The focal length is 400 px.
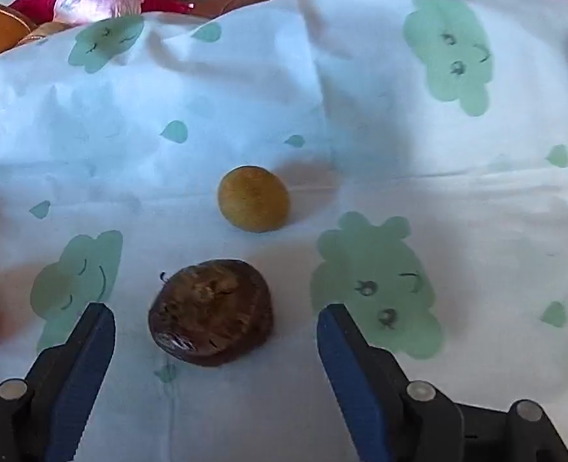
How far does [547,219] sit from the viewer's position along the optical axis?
6.09 inches

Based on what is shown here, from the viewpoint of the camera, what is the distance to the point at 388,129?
171mm

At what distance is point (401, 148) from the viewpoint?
175mm

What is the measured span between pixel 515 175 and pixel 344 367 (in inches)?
5.32

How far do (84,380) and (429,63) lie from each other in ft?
0.585

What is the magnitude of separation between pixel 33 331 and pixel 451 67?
8.74 inches

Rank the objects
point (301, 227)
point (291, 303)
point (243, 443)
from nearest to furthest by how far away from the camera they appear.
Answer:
point (243, 443) < point (291, 303) < point (301, 227)

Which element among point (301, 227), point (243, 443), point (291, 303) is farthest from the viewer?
point (301, 227)

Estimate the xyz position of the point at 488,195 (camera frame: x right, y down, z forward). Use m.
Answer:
(0.095, -0.015, 0.166)

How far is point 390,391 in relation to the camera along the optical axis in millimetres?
80

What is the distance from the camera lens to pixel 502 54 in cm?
15.8

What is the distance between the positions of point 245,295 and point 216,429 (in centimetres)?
4.7

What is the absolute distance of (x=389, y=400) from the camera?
0.252ft

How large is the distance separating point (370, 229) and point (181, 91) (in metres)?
0.103

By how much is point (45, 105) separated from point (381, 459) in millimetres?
209

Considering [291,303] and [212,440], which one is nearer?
[212,440]

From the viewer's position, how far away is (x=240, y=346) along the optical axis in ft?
0.408

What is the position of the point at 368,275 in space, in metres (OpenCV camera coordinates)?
(0.032, 0.017, 0.150)

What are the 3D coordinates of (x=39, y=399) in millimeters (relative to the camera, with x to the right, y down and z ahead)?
(-49, 36, 65)

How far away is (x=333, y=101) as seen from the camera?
166 millimetres

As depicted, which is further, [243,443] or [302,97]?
[302,97]

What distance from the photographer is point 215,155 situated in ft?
0.593

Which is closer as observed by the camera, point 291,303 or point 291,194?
point 291,303
